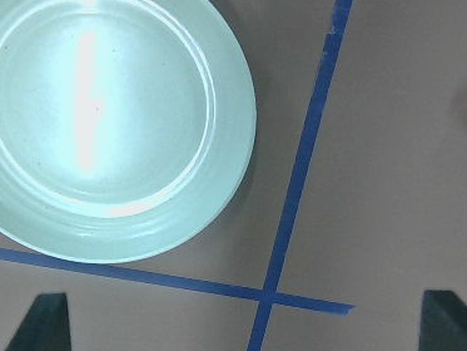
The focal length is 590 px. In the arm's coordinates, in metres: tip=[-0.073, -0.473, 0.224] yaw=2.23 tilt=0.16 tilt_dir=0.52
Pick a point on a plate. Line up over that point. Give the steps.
Plate: at (89, 104)
Going straight down, the gripper lands at: (235, 106)
Error right in the picture: about -0.091 m
Error up in the picture: about -0.002 m
Picture right, in the arm's axes = (cos(yaw), sin(yaw)) = (cos(2.23), sin(2.23)) = (-0.612, 0.790)
Picture up, in the arm's axes = (-sin(yaw), cos(yaw)) = (-0.790, -0.612)
Move = error right * picture right + error up * picture up = -0.091 * (-0.612, 0.790) + (-0.002) * (-0.790, -0.612) = (0.057, -0.071) m
New position = tip + move = (-0.073, -0.473) + (0.057, -0.071) = (-0.016, -0.544) m
Distance to move = sqrt(0.057^2 + (-0.071)^2) = 0.091 m
Already lined up (within 0.02 m)? 0.091 >= 0.02, so no
